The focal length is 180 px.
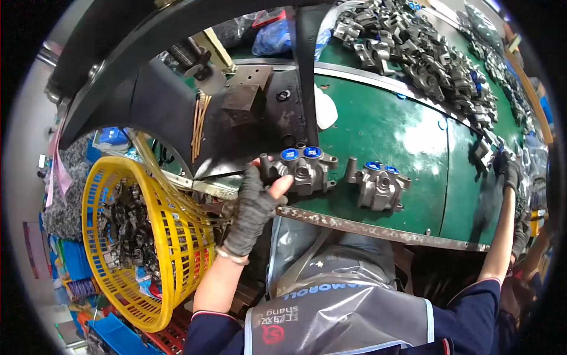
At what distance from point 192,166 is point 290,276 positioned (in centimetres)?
30.2

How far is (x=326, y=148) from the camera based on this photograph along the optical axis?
0.31 m

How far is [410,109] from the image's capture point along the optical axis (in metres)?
0.29

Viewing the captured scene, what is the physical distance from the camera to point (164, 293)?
0.25 metres

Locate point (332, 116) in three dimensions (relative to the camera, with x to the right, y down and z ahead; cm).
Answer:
(8.6, -11.9, 29.7)

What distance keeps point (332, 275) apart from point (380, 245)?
229 mm

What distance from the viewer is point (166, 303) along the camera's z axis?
0.25 m

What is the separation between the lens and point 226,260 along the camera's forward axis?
24.3cm

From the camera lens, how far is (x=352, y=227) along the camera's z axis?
0.28m

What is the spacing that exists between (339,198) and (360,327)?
0.20 meters

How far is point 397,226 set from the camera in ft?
0.89

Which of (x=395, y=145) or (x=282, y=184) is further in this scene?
(x=395, y=145)

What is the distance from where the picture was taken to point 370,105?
301 millimetres

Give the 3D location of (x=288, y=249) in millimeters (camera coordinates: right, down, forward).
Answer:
(10, 167, 442)

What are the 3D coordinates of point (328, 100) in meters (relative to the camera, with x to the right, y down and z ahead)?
(0.072, -0.137, 0.269)

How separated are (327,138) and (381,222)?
0.18 m

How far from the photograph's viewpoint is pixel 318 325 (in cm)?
16.2

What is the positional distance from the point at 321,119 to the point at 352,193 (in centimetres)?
13.7

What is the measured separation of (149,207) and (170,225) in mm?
75
